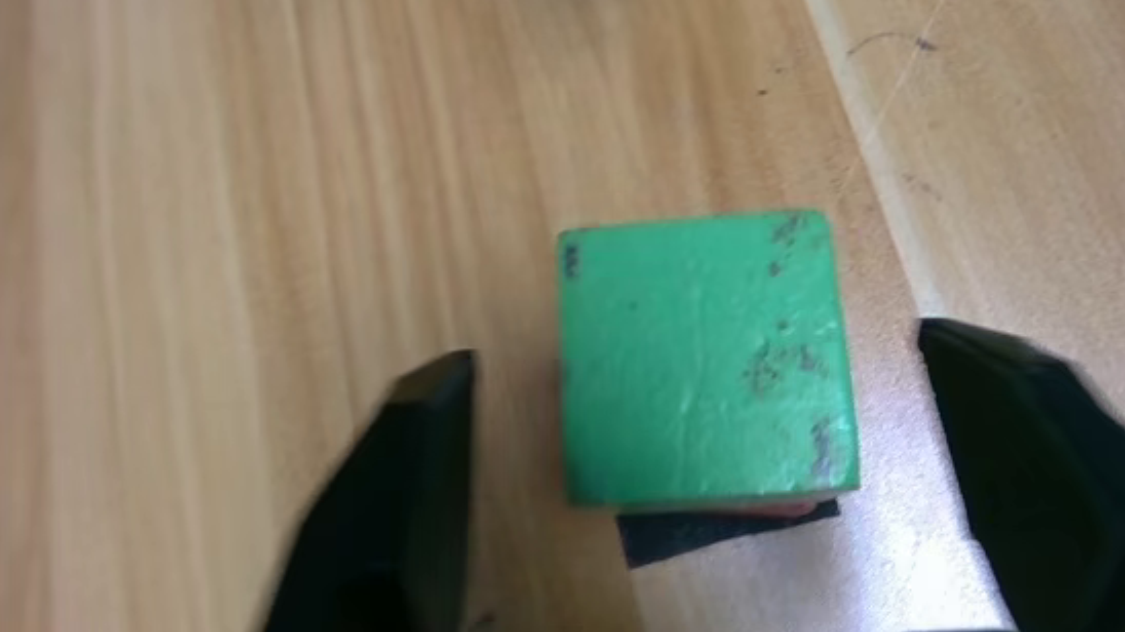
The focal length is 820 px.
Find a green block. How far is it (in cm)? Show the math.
Pixel: (707, 366)
Edge pixels: (694, 221), (716, 505)
Size in the image = √((716 - 694)² + (505 - 221)²) = 285 px
Actual size ≈ 4.1 cm
Distance = focal length × actual size / size in the image = 820 × 4.1 / 285 = 11.8 cm
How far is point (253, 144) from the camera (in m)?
0.223
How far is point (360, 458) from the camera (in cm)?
9.1
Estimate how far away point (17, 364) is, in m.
0.209
